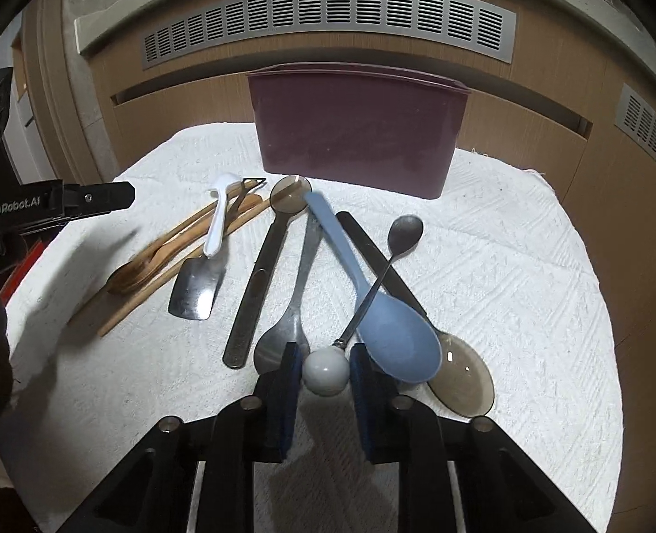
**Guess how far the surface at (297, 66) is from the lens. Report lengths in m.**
0.228 m

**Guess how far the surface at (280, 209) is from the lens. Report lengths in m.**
0.210 m

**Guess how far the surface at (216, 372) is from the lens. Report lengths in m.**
0.123 m

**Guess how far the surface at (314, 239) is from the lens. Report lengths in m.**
0.189 m

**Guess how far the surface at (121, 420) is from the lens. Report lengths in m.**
0.098 m

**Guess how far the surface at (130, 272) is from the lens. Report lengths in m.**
0.160 m

